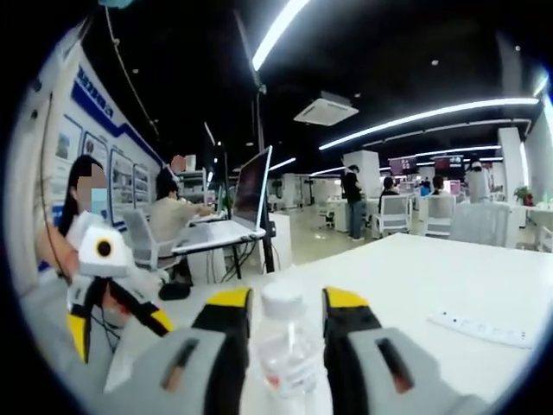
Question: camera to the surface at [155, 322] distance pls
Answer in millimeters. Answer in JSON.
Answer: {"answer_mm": 136}

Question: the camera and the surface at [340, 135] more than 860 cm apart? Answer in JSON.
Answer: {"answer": false}

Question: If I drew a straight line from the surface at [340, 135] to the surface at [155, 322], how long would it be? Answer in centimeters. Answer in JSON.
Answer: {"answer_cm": 524.6}

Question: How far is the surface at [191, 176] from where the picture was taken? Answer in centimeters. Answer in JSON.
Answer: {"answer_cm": 422.9}

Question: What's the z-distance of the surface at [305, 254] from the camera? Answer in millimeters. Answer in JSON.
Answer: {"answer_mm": 2879}

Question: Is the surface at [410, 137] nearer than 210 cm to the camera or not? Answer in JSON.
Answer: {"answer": false}

